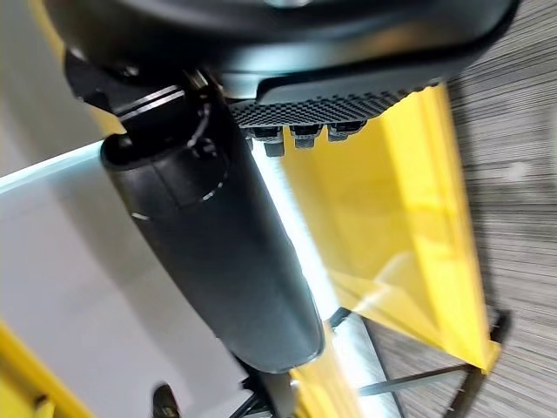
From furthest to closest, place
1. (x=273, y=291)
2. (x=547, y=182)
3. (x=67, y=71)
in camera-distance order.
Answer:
(x=547, y=182), (x=273, y=291), (x=67, y=71)

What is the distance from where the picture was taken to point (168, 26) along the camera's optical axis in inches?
1.50

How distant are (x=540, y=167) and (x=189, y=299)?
66.2cm

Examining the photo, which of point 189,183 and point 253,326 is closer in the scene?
point 189,183

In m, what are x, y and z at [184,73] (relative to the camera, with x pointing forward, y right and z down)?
(0.046, -0.016, -0.025)

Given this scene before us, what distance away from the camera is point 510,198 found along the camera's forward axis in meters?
0.54

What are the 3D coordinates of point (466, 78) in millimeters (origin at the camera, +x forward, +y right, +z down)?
(515, 369, -273)

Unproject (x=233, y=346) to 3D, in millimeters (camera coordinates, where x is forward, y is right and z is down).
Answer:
(78, -13, 38)

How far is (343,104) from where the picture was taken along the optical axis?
6.4cm

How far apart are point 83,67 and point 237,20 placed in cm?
2.7

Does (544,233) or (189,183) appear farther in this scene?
(544,233)

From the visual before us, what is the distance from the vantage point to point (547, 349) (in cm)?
63.2

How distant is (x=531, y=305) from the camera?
2.014ft

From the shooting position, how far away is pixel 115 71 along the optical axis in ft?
0.14

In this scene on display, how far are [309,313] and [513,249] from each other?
72.5 centimetres

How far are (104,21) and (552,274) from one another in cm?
80.2

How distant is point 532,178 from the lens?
0.50 metres

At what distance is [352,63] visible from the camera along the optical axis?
0.05m

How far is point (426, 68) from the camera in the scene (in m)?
0.05

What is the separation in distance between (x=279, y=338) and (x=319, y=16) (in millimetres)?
77

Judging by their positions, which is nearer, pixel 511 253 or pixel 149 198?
pixel 149 198

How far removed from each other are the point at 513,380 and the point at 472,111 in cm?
80.6

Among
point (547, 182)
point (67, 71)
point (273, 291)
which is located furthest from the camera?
point (547, 182)
